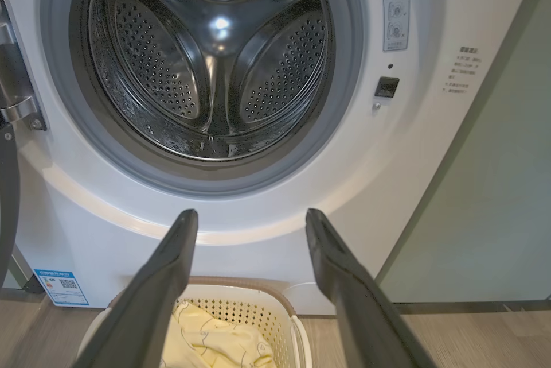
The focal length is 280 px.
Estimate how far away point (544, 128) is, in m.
0.32
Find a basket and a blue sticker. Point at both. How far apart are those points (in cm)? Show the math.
Basket: pixel (244, 306), depth ≈ 48.9 cm
Blue sticker: pixel (58, 281), depth ≈ 48.6 cm
Difference in the image plane ≈ 32.8 cm
Depth difference = 48.9 − 48.6 = 0.3 cm
Straight-line distance = √(difference in the image plane² + depth difference²) = √(32.8² + 0.3²) = 32.8 cm
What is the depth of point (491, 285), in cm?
51.9
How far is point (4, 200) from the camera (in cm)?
28.7
